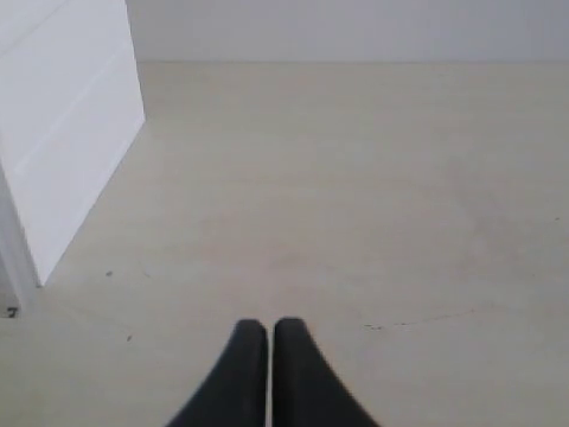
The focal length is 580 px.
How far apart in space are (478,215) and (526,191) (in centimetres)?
5.5

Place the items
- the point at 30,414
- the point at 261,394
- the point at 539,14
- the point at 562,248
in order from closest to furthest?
1. the point at 261,394
2. the point at 30,414
3. the point at 562,248
4. the point at 539,14

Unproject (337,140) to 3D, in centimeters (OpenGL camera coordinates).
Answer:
(4.7, 6.5, -51.9)

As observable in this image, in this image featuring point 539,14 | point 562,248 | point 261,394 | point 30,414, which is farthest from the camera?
point 539,14

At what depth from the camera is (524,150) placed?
0.506m

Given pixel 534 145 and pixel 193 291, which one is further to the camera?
pixel 534 145

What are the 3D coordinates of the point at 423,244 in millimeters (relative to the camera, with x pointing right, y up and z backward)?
(95, -21, -402)

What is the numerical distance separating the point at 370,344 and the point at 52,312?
189mm

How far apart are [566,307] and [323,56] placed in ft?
1.327

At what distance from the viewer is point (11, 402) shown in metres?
0.300

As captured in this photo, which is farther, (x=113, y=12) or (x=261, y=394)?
(x=113, y=12)

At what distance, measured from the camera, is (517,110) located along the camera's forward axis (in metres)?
0.565

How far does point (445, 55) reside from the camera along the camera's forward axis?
658 millimetres

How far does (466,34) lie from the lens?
642 mm

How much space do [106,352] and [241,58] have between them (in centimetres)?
42.5

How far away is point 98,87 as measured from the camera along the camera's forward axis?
0.437m

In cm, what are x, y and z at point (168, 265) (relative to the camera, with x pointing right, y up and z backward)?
(-7.6, -3.4, -38.5)

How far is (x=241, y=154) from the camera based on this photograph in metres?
0.500

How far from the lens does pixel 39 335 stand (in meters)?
0.337

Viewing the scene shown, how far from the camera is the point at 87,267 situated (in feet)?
1.259

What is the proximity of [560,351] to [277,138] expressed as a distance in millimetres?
289

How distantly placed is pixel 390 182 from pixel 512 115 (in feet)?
0.568
